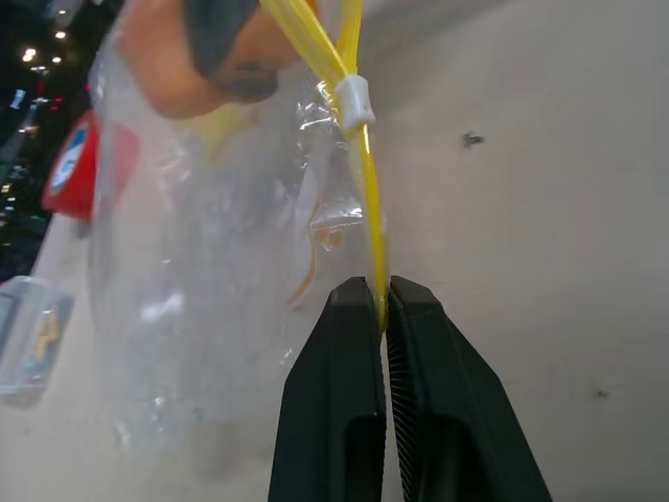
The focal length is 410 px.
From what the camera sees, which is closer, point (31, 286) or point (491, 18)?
point (491, 18)

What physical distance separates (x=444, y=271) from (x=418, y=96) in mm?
73

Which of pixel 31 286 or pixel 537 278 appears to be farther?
pixel 31 286

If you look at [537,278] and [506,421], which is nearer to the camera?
[506,421]

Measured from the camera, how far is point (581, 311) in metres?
0.096

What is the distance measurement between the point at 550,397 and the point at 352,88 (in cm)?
8.2

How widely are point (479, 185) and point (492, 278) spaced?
31 mm

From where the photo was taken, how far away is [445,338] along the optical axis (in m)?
0.071

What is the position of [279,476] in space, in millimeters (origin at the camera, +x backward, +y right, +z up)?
(-55, -8, -30)

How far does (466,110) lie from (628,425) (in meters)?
0.102

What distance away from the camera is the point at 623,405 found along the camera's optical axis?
85 mm

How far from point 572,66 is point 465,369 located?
4.01 inches

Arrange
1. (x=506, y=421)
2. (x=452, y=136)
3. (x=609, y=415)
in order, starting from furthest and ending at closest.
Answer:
(x=452, y=136)
(x=609, y=415)
(x=506, y=421)

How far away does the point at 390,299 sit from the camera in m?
0.086

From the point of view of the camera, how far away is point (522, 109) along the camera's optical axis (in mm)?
125

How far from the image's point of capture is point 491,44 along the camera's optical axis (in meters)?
0.141

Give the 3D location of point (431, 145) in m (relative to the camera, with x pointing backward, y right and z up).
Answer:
(-0.144, 0.034, 0.038)

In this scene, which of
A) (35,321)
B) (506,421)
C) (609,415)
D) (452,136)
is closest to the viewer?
(506,421)

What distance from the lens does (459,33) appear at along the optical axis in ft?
0.504

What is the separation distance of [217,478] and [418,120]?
0.518ft

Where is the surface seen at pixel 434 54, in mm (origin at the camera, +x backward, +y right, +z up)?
(-159, 38, 77)

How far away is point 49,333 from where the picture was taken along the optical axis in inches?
14.28

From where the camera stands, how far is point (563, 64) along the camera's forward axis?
0.120m
